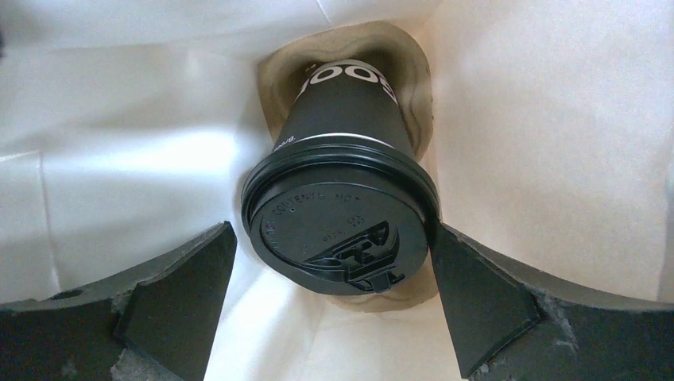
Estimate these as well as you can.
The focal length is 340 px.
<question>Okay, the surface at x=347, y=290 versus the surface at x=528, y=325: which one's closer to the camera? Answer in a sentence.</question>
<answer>Out of the surface at x=347, y=290 and the surface at x=528, y=325, closest to the camera is the surface at x=528, y=325.</answer>
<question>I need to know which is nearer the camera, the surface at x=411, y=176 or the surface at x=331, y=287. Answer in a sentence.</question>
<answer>Of the surface at x=411, y=176 and the surface at x=331, y=287, the one in front from the camera's view is the surface at x=411, y=176.</answer>
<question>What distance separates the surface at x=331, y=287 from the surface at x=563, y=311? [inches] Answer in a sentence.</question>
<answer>The straight-line distance between the surface at x=331, y=287 and the surface at x=563, y=311 is 4.4 inches.</answer>
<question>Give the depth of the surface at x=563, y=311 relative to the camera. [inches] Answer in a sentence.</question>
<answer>The photo places the surface at x=563, y=311 at a depth of 2.5 inches.</answer>
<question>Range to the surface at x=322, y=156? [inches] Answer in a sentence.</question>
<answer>The camera is separated from the surface at x=322, y=156 by 5.1 inches.</answer>
